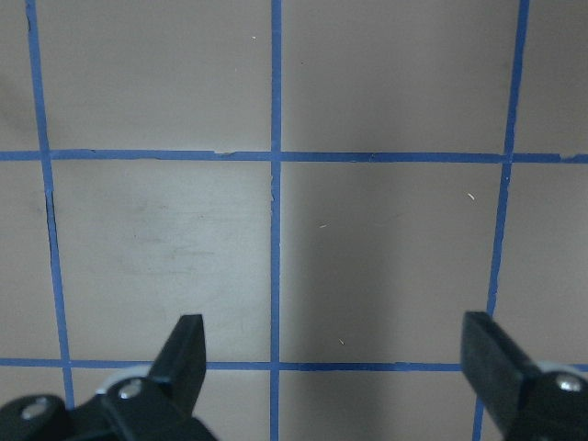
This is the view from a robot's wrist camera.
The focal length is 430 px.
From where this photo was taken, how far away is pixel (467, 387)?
Looks like 19.4 in.
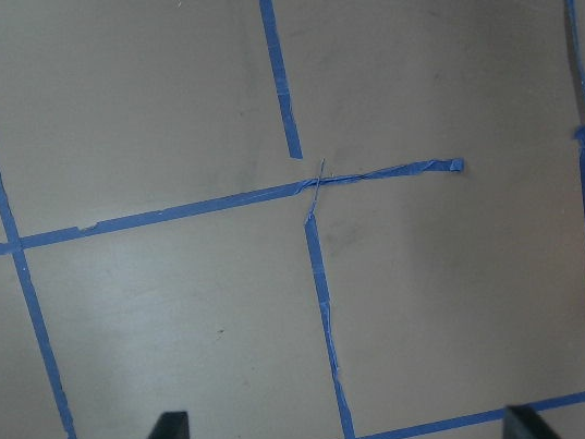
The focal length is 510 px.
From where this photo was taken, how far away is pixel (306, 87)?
Looks like 16.2 in.
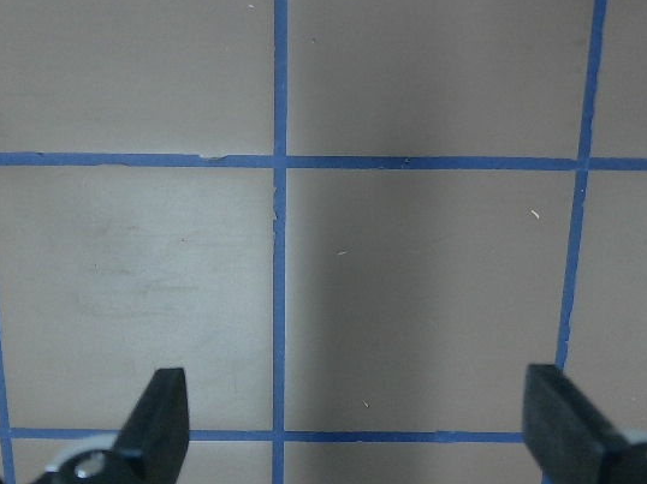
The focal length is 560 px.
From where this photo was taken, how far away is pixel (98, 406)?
Looks like 18.8 in.
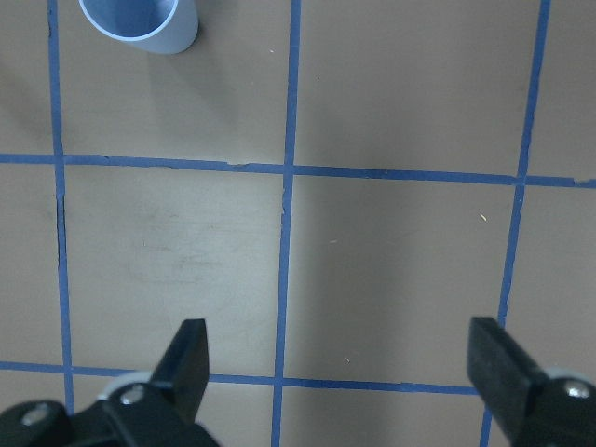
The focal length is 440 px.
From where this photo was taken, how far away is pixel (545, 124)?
Looks like 17.1 in.
